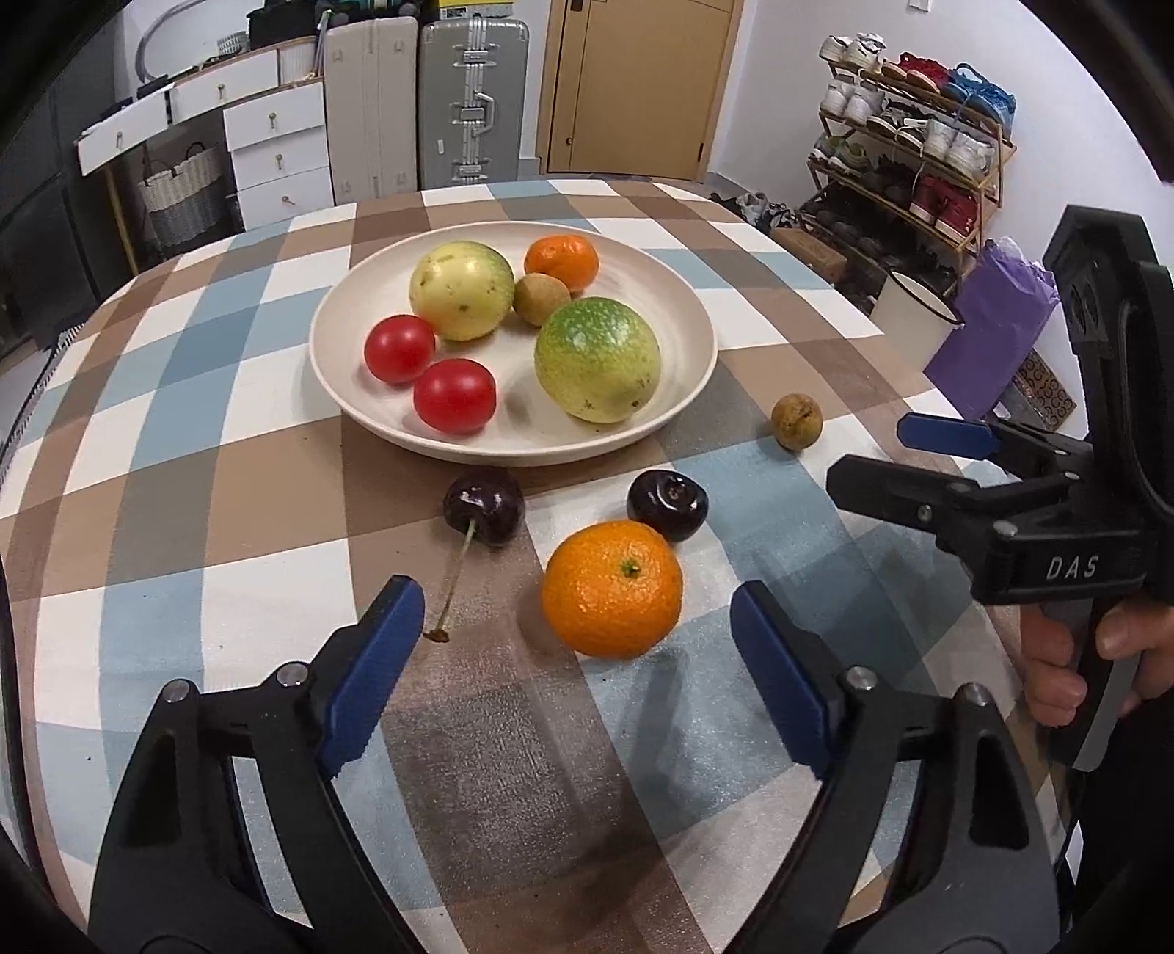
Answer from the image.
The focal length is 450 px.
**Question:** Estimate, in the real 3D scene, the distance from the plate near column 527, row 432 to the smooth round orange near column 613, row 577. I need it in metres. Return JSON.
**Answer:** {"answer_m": 0.086}

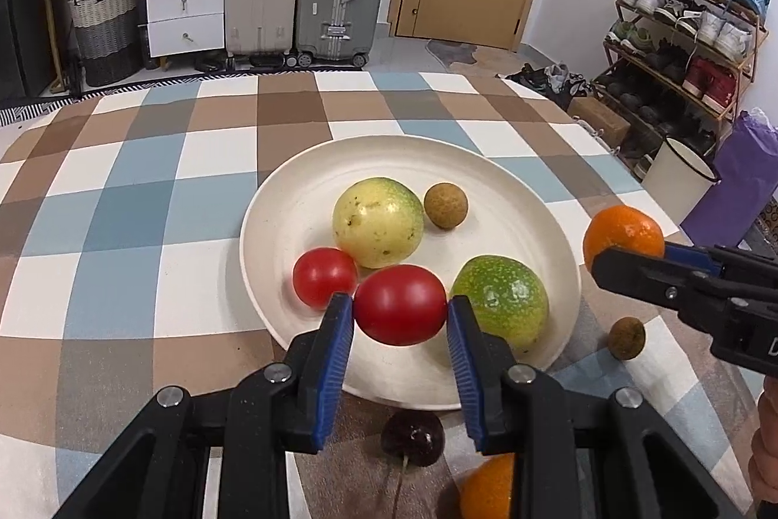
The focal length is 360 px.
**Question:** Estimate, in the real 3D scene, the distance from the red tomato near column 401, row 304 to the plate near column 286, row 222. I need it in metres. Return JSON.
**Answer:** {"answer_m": 0.123}

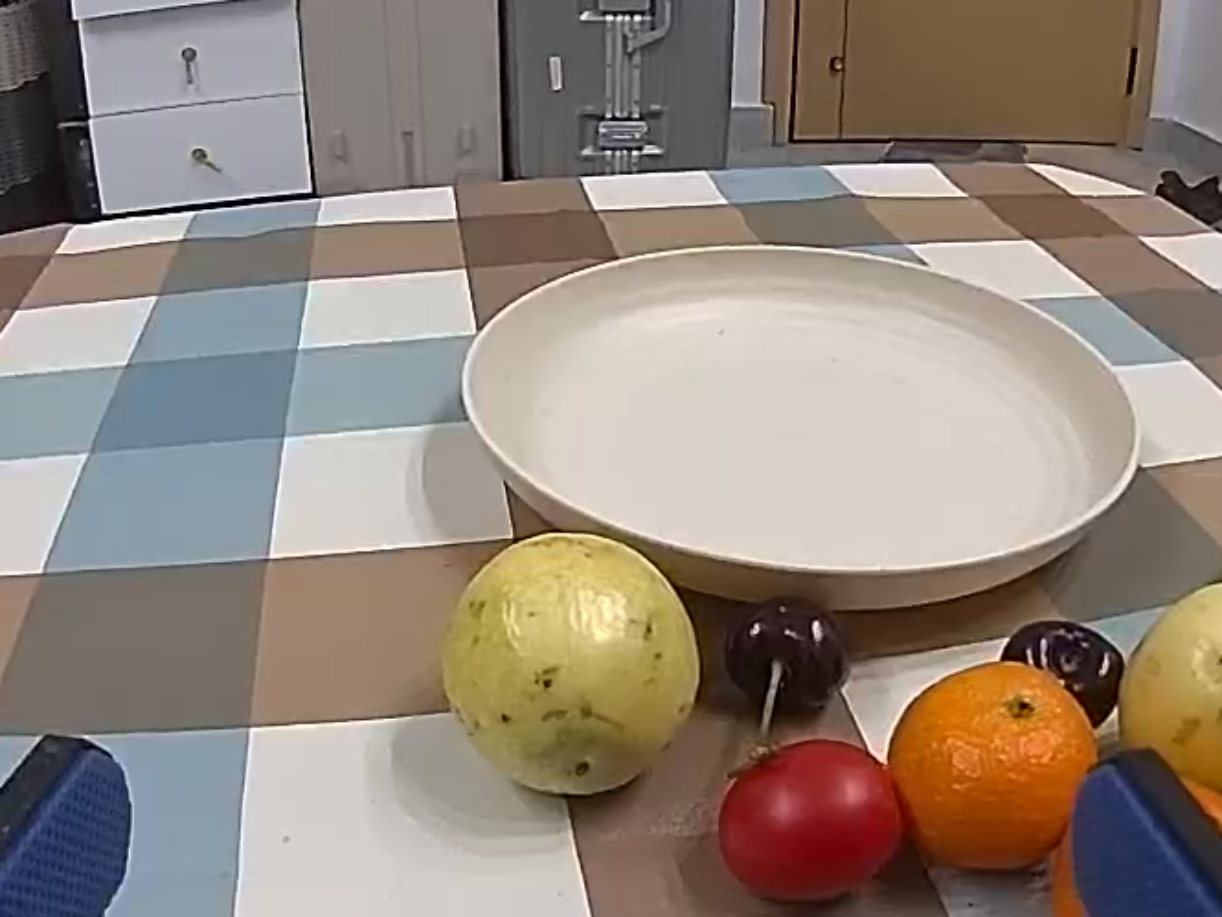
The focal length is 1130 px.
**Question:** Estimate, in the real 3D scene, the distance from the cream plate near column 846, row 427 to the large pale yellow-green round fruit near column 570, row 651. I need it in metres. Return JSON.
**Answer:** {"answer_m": 0.171}

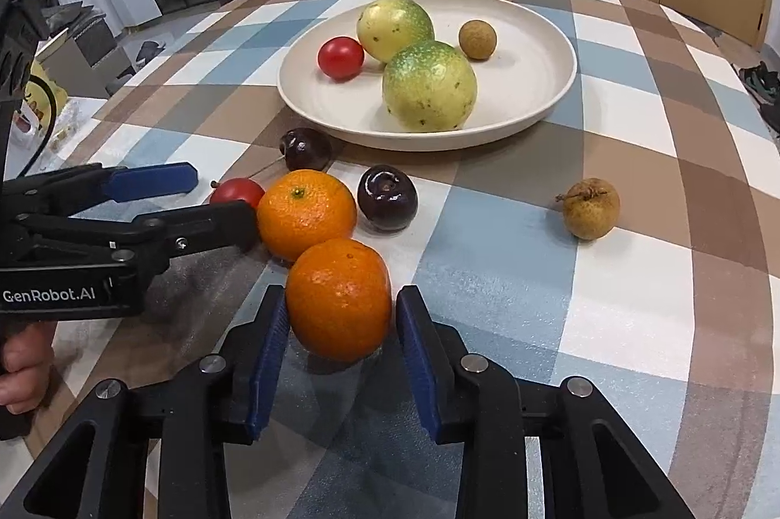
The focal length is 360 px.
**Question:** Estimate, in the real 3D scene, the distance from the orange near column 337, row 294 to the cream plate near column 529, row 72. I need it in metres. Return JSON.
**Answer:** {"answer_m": 0.199}

